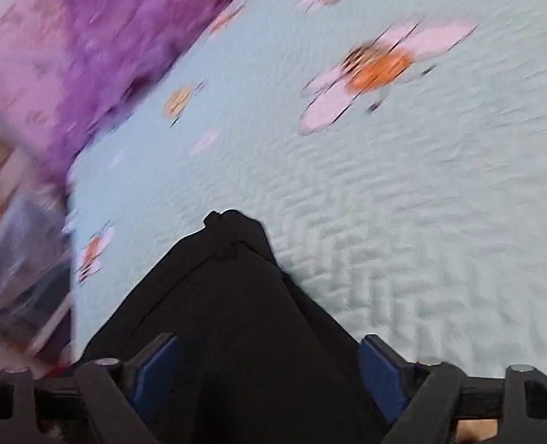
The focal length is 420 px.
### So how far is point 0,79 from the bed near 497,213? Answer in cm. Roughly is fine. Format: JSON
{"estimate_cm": 137}

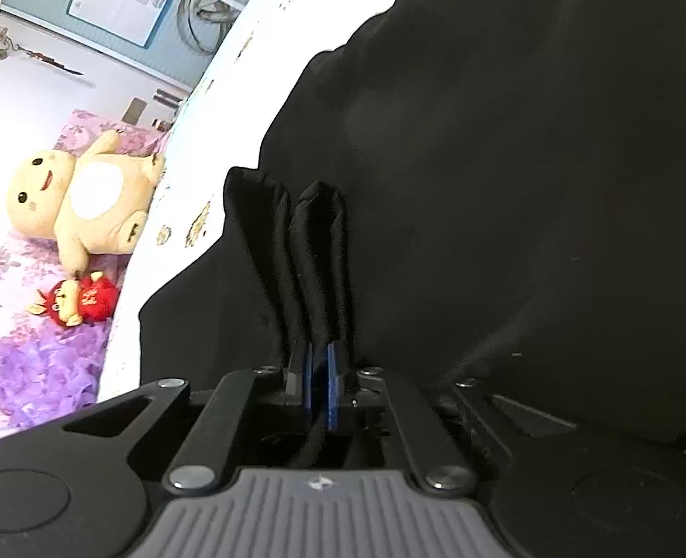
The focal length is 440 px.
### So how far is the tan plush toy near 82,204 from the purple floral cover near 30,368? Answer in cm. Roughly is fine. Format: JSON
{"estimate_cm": 58}

